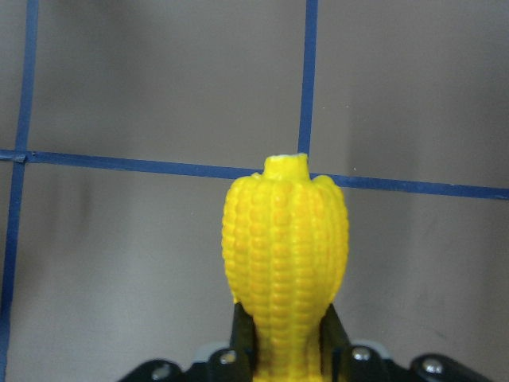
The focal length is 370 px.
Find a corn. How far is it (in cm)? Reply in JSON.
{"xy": [285, 220], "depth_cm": 12.5}
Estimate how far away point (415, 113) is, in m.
0.312
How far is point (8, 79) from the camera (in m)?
0.313
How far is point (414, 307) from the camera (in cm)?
31.1
